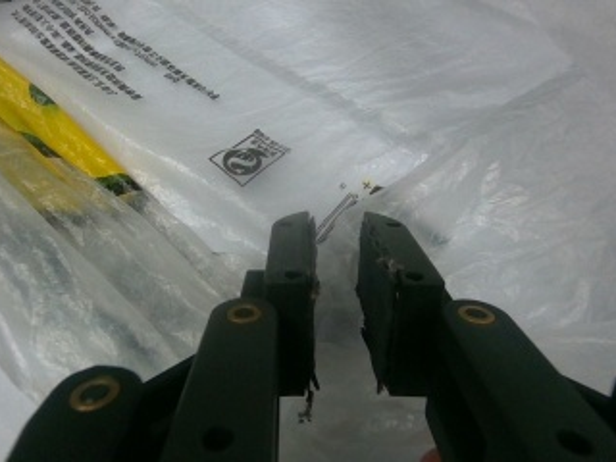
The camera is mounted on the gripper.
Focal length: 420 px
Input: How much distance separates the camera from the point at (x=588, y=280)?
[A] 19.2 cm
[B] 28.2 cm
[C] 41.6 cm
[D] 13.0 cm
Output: D
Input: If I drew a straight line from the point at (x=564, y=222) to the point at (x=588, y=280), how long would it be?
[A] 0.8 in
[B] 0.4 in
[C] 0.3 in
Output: A
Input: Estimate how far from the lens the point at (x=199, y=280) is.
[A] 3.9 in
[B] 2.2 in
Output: A
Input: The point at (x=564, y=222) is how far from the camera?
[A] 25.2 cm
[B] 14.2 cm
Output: B
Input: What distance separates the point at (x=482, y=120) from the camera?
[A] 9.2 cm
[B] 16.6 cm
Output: B
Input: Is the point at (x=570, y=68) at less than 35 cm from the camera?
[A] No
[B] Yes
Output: B
